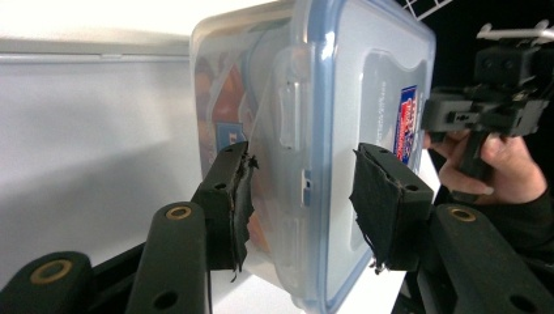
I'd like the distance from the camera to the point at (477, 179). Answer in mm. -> The estimated depth of the point at (477, 179) from the camera is 272 mm.
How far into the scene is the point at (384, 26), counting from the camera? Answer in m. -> Measured from the camera, the point at (384, 26) is 0.135 m away.
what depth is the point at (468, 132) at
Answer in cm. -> The camera is separated from the point at (468, 132) by 26.4 cm.
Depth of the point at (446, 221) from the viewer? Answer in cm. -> The estimated depth of the point at (446, 221) from the camera is 6.5 cm.
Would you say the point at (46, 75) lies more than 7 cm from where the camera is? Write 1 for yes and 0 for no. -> 1
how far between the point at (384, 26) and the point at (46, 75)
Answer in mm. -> distance from the point at (384, 26) to the point at (46, 75) is roughly 151 mm
